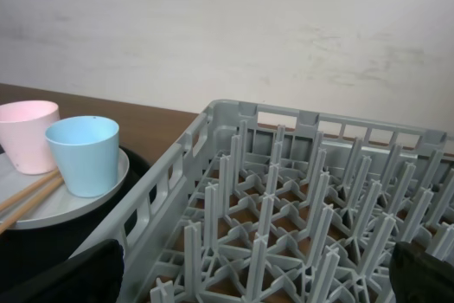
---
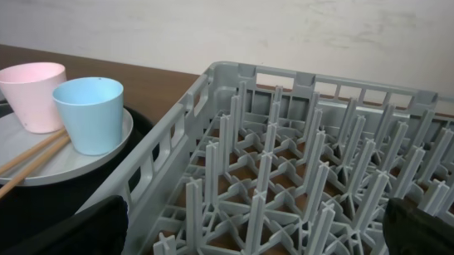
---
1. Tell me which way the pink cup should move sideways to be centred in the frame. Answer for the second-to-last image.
Right.
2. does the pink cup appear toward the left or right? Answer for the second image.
Left.
